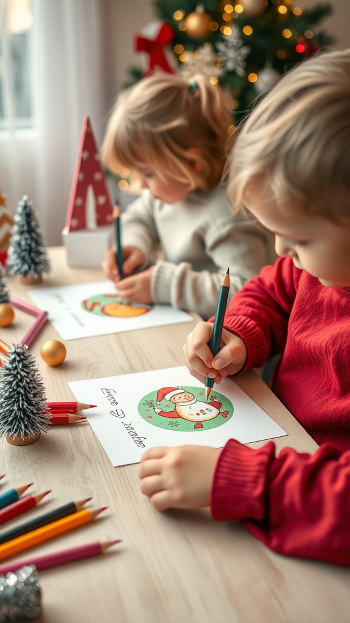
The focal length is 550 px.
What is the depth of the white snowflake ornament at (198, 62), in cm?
172.7
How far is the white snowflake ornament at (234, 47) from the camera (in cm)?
177.6
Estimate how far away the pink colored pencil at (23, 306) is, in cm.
96.9
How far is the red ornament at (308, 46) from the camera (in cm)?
177.9
